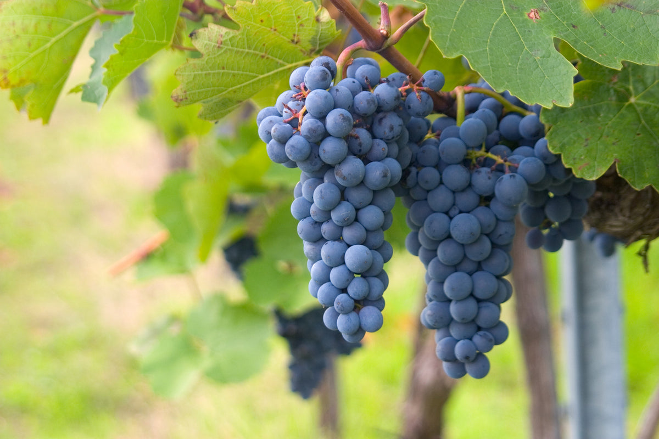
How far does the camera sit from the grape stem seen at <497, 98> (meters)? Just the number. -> 0.475
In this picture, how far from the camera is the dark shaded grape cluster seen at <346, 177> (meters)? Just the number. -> 0.410
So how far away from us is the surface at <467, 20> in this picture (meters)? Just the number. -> 0.431
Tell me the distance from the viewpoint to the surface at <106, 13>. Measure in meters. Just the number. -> 0.547
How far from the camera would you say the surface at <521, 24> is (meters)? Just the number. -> 0.433
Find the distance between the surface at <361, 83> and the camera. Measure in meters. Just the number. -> 0.425
